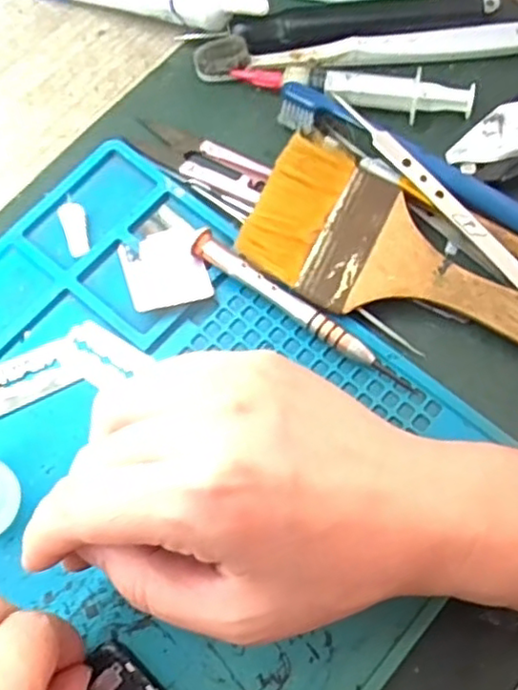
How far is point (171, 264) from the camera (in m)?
0.287
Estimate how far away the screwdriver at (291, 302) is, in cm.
27.9
